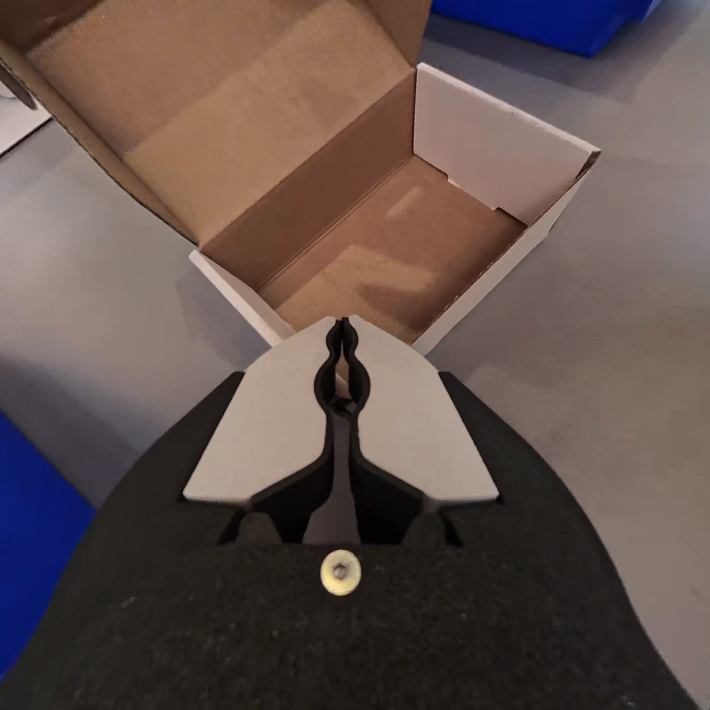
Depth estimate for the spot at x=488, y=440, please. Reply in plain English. Roughly 7.6 cm.
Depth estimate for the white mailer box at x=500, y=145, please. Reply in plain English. Roughly 16.5 cm.
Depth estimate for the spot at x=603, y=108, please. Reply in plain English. Roughly 21.4 cm.
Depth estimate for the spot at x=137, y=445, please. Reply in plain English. Roughly 18.2 cm.
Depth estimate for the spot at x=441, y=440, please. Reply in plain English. Roughly 7.6 cm.
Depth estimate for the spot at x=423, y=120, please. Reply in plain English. Roughly 18.8 cm.
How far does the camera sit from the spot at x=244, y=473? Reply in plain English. Somewhere near 6.7 cm.
